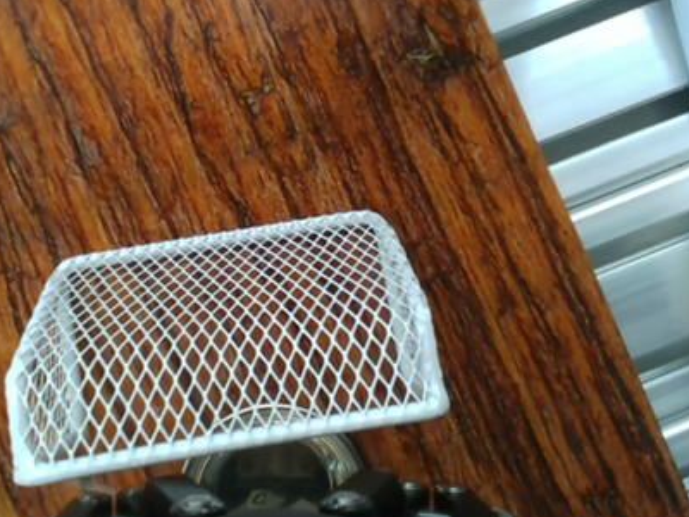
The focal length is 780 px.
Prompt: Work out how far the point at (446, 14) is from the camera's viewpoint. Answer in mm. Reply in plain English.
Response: The depth is 283 millimetres.

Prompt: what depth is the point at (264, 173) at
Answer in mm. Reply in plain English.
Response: The point at (264, 173) sits about 275 millimetres away.

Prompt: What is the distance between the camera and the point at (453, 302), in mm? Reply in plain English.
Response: Somewhere near 279 millimetres.

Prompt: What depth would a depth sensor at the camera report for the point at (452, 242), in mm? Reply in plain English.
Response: About 280 millimetres.

